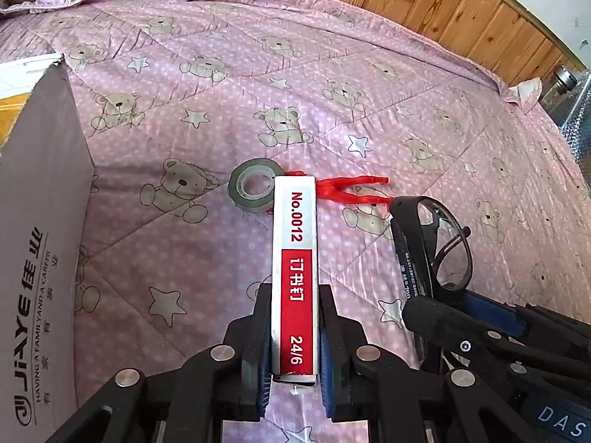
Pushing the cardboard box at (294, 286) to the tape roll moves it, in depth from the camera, farther
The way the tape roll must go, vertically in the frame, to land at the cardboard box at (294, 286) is down.
